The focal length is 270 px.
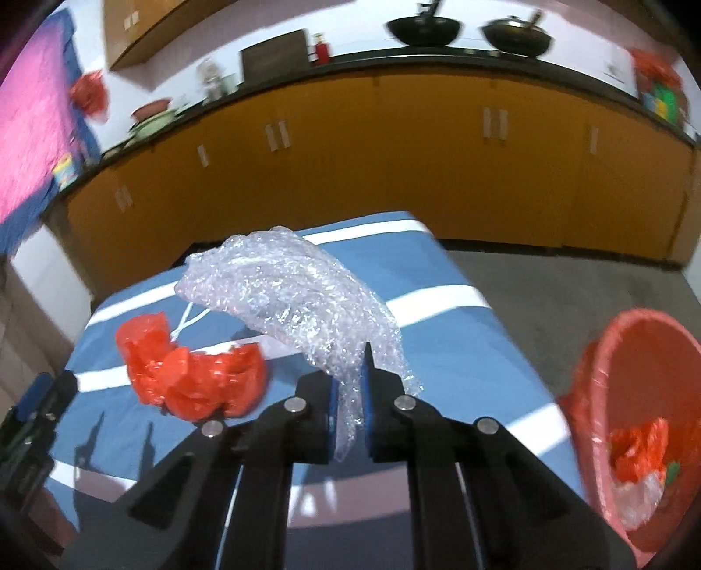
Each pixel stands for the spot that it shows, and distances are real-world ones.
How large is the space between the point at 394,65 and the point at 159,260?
1.375 metres

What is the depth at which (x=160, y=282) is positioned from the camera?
324 millimetres

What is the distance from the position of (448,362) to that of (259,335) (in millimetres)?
159

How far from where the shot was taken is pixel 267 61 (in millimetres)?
1023

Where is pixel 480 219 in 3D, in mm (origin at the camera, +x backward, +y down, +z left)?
(-921, -253, -501)

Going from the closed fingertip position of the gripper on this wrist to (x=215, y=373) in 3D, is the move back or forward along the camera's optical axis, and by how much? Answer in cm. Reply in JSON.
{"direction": "forward", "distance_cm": 2.8}

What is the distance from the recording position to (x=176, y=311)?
0.900ft

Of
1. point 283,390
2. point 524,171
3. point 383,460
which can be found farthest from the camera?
point 524,171

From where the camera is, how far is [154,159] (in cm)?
100.5

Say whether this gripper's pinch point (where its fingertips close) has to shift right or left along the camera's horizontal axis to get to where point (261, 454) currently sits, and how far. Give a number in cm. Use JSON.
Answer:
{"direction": "left", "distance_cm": 2.3}

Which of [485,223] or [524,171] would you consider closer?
[524,171]

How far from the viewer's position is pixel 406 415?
0.238 ft

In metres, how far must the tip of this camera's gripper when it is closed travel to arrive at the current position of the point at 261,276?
0.064

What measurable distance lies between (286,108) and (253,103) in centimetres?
14.1

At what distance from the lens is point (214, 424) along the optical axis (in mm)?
65

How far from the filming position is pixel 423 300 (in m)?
0.224

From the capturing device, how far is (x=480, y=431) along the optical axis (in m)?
0.063

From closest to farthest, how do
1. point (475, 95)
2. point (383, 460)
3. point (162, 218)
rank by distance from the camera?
point (383, 460) < point (475, 95) < point (162, 218)

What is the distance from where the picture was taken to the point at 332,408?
3.13 inches

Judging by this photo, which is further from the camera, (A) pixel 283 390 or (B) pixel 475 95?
(B) pixel 475 95

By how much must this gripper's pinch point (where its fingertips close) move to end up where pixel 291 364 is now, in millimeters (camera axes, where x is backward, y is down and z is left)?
(-71, 24, 46)

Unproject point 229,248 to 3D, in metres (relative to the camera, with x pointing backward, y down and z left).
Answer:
(-0.168, -0.025, 0.080)

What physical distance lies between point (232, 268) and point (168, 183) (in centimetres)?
141.4

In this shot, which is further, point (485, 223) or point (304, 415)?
point (485, 223)

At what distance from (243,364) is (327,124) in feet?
2.899

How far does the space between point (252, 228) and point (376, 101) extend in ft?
2.627

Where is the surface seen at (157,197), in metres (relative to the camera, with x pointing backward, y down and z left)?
(-1.078, -0.461, 0.989)
